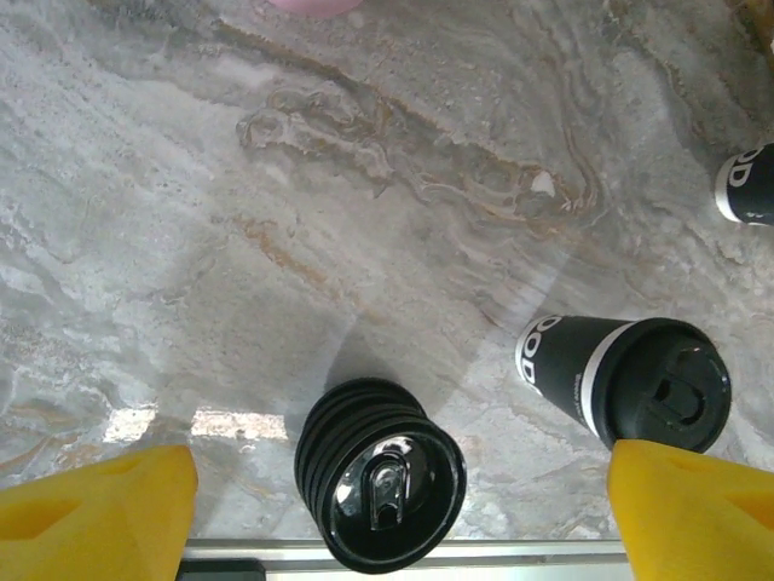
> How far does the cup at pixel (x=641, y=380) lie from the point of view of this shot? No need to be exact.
254 millimetres.
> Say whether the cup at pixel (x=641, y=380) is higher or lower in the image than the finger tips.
Higher.
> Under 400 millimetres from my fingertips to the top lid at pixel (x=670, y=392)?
Yes.
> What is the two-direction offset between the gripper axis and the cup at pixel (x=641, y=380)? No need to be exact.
131 millimetres to the right, 81 millimetres down.
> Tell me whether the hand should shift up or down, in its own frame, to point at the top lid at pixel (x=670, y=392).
Down.
